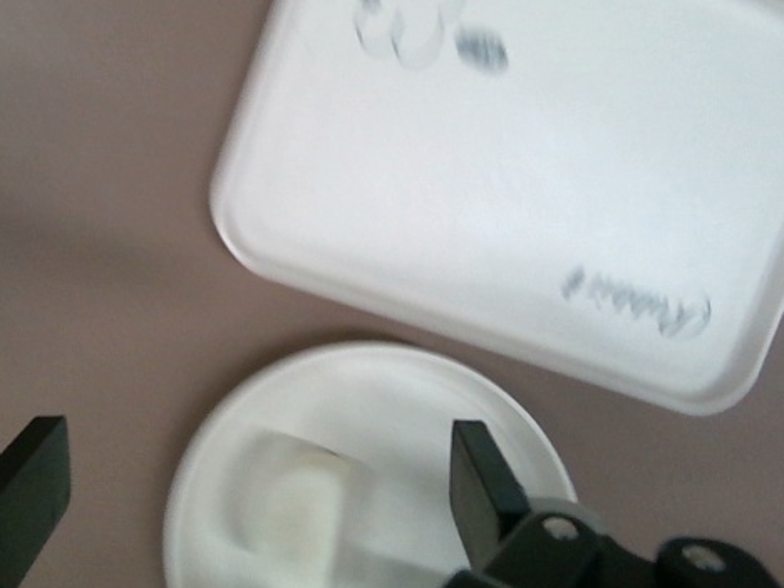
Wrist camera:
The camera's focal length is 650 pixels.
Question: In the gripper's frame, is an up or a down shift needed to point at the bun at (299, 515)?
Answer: down

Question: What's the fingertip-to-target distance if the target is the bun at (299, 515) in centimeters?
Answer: 19.0 cm

